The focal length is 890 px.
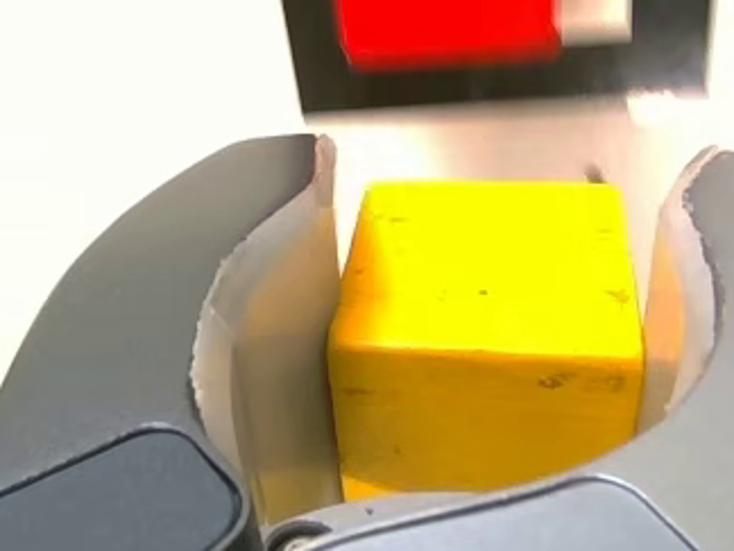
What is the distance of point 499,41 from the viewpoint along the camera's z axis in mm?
164

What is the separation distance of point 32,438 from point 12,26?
0.571ft

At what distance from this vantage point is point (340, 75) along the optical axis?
0.217 m

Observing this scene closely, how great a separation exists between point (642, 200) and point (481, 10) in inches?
3.47

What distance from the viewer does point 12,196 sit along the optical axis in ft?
0.822

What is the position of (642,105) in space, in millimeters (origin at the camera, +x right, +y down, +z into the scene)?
(66, -41, 212)

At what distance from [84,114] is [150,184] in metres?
0.026

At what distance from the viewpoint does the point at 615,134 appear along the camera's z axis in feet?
0.713

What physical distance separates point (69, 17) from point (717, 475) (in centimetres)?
19.7

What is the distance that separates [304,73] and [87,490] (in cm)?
16.1

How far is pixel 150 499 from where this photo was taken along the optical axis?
6.9 centimetres

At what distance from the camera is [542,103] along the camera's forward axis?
0.215 m

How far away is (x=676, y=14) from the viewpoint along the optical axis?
198mm

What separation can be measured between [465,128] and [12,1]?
0.387 feet

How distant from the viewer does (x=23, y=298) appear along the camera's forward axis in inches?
10.80

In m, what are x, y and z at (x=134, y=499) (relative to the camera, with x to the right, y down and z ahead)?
(-0.018, 0.018, 0.070)

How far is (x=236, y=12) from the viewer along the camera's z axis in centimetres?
21.0

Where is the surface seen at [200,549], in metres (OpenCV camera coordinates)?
(-0.012, 0.020, 0.066)
